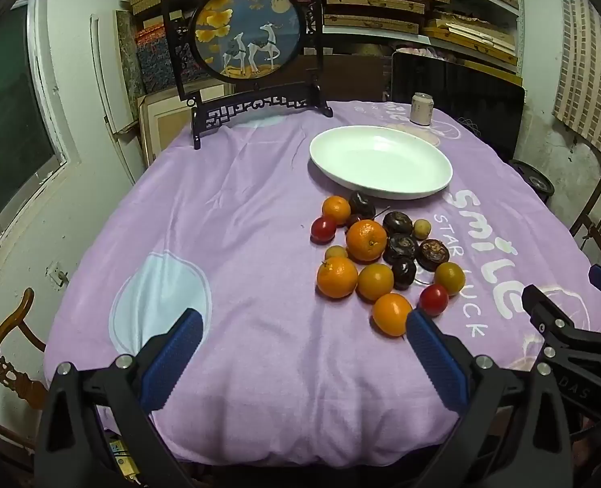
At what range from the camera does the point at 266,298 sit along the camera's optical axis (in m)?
0.247

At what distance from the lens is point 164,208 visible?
1.196 feet

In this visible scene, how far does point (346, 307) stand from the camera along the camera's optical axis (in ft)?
0.773

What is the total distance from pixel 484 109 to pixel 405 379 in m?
1.605

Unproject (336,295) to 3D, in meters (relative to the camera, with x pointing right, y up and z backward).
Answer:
(0.035, -0.050, -0.232)

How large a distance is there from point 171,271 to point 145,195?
226 mm

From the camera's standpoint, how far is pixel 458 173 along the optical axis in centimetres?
39.8

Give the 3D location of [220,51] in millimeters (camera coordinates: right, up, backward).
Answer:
(-197, 468, -446)

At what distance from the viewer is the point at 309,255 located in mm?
286

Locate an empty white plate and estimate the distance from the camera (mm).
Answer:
(380,161), 426 mm

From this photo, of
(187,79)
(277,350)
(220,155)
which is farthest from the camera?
(187,79)

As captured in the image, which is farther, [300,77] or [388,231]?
[300,77]

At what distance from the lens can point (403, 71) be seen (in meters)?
0.983

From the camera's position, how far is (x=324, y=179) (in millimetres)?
397

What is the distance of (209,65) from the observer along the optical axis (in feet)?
1.515

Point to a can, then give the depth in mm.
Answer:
[421,109], 559 mm

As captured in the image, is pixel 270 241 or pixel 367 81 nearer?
pixel 270 241

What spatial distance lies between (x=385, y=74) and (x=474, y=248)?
49.03 inches

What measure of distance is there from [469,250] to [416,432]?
236 millimetres

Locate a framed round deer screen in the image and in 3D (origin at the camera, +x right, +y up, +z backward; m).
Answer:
[249, 29], at (-0.129, 0.528, -0.431)
